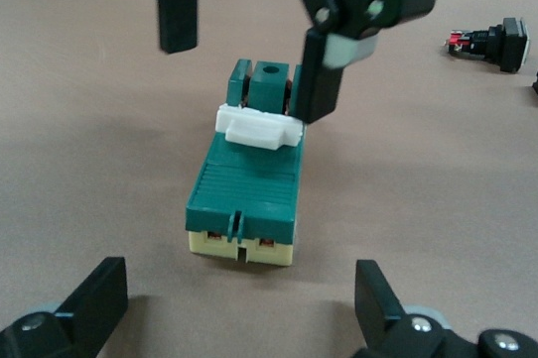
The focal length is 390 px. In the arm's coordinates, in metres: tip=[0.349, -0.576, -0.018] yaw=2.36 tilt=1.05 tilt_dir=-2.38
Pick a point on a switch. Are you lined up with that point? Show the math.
Switch: pixel (245, 192)
Going straight down, the gripper lands at: (242, 281)
Gap right in the picture: about 0.001 m
Gap up in the picture: about 0.016 m
Picture right, in the arm's axes = (cos(yaw), sin(yaw)) = (cos(2.36), sin(2.36)) = (-0.710, 0.704)
Picture up, in the arm's axes = (-sin(yaw), cos(yaw)) = (-0.704, -0.710)
Move = gap right * picture right + gap up * picture up = 0.001 * (-0.710, 0.704) + 0.016 * (-0.704, -0.710) = (-0.012, -0.011) m
Target = tip + move = (0.349, -0.576) + (-0.012, -0.011) = (0.337, -0.587) m
Distance to move = sqrt((-0.012)^2 + (-0.011)^2) = 0.016 m
Lined up (within 0.02 m)? 0.016 < 0.02, so yes
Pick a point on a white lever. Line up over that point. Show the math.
White lever: pixel (263, 129)
Going straight down, the gripper lands at: (242, 281)
Gap right in the picture: about 0.007 m
Gap up in the picture: about 0.037 m
Picture right, in the arm's axes = (cos(yaw), sin(yaw)) = (cos(2.36), sin(2.36)) = (-0.710, 0.704)
Picture up, in the arm's axes = (-sin(yaw), cos(yaw)) = (-0.704, -0.710)
Move = gap right * picture right + gap up * picture up = 0.007 * (-0.710, 0.704) + 0.037 * (-0.704, -0.710) = (-0.031, -0.021) m
Target = tip + move = (0.349, -0.576) + (-0.031, -0.021) = (0.318, -0.597) m
Distance to move = sqrt((-0.031)^2 + (-0.021)^2) = 0.037 m
Lined up already (within 0.02 m)? 0.037 >= 0.02, so no
